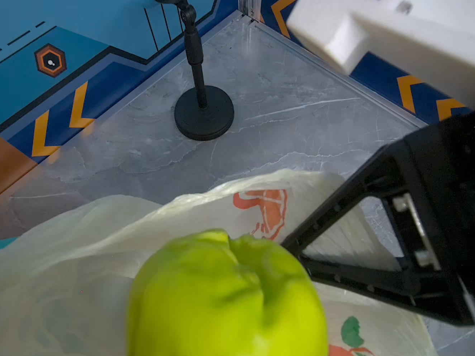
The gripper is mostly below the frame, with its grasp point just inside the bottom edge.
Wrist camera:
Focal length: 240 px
How far does the green pear at (225,324) sit from the gripper fingertips, in millimeters? Roughly is fine. Just the number.

43

